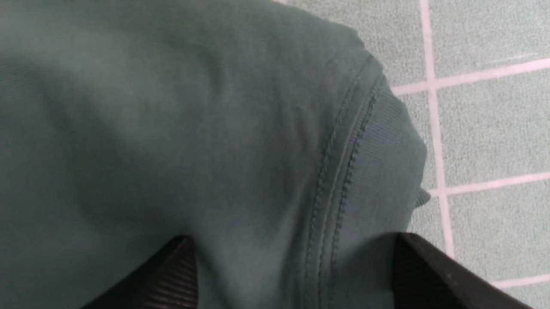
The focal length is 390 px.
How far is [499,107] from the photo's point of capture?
142 millimetres

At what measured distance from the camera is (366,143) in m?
0.111

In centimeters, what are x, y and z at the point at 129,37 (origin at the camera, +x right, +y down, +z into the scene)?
(-4.4, -3.6, 11.3)

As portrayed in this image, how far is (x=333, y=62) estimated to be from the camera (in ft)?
0.367

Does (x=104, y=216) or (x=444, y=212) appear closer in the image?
(x=104, y=216)

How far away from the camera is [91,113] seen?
0.357 feet

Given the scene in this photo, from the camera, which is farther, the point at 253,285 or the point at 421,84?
the point at 421,84

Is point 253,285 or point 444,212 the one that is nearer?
point 253,285

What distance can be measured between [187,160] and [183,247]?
24 millimetres

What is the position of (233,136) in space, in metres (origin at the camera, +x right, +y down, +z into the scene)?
(-0.014, -0.007, 0.111)

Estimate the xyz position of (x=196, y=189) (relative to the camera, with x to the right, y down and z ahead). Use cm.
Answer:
(-2.5, 0.8, 11.0)

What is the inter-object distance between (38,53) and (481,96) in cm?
14.4

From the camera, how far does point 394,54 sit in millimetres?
139

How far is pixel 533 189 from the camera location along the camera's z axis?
0.480 feet

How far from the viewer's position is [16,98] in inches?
4.30

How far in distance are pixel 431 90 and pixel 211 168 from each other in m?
0.084

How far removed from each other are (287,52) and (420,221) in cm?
8.2

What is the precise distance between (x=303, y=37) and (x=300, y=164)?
1.45 inches

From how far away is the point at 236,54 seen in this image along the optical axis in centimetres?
11.1

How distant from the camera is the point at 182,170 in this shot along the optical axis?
0.110 m

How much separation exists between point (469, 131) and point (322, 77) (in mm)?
67
